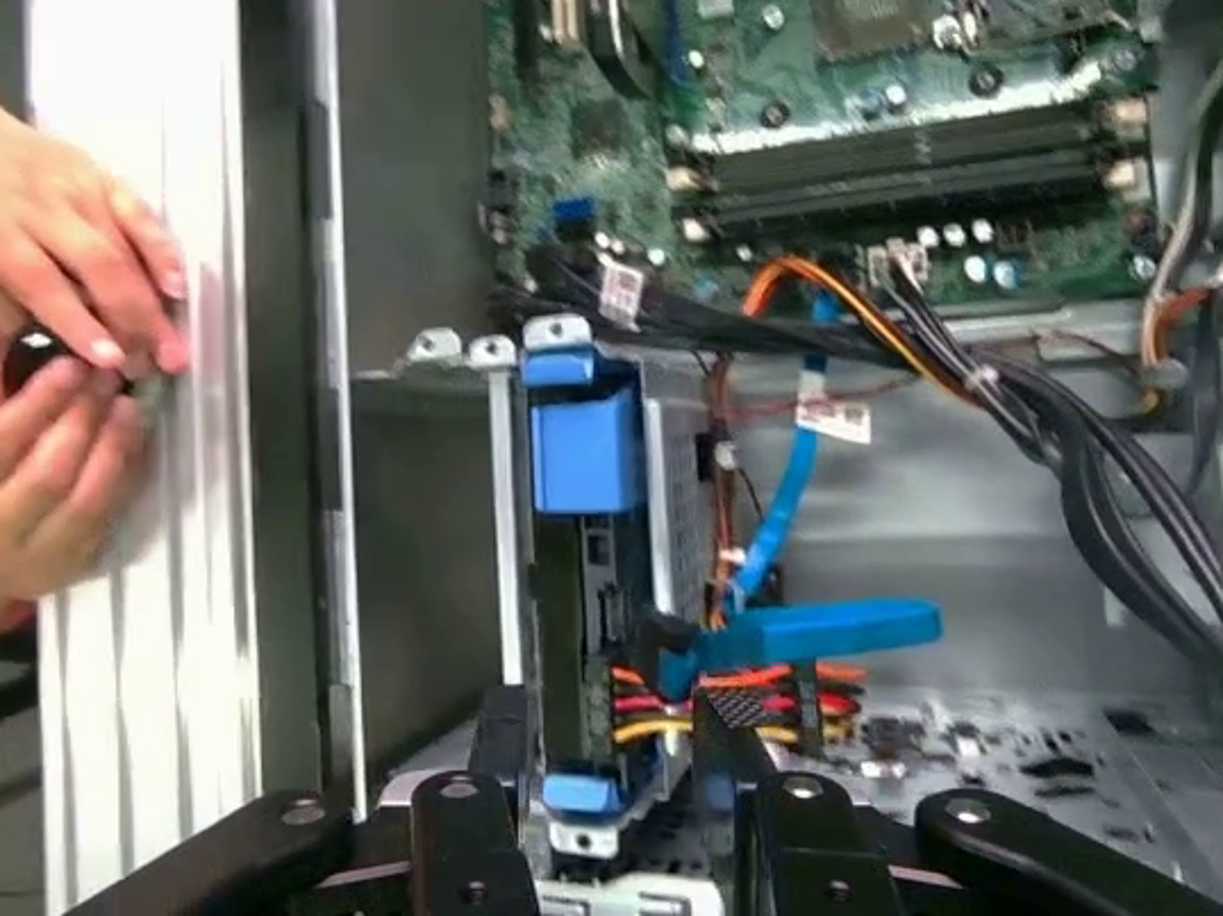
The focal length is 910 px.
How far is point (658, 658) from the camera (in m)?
0.16
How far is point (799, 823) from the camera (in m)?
0.10
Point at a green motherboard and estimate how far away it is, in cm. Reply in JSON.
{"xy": [837, 42], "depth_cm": 34.2}
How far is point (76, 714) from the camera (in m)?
0.48
